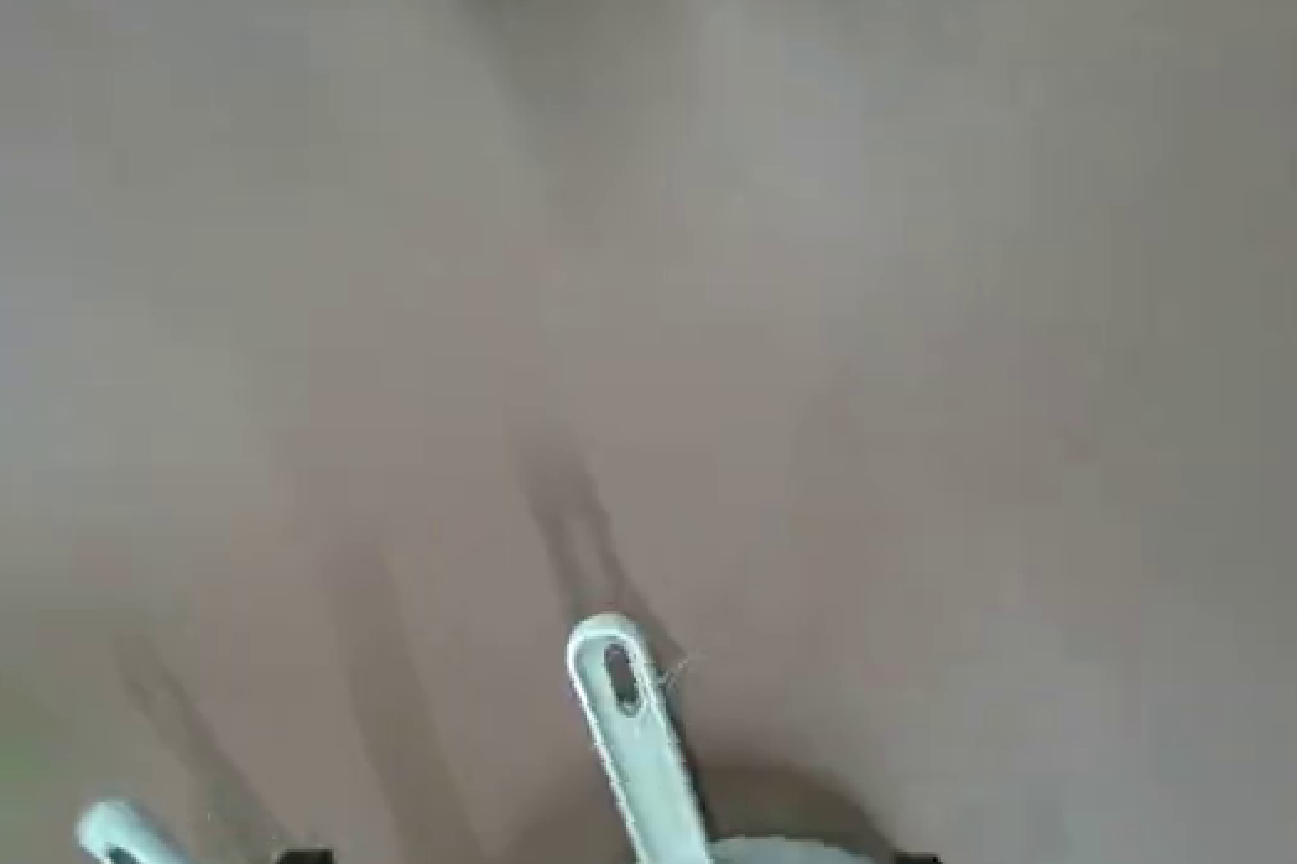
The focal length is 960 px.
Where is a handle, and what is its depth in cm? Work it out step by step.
Location: (607, 654)
Opposite edges: (602, 760), (675, 734)
Span in pixels = √((675 − 602)² + (760 − 734)²) = 77 px
Real span ≈ 3.4 cm
Depth = focal length × real span ÷ span in pixels = 960 × 3.4 ÷ 77 = 42.4 cm
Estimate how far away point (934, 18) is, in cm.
40.1
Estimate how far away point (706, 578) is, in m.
0.444
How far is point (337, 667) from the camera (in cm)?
46.8
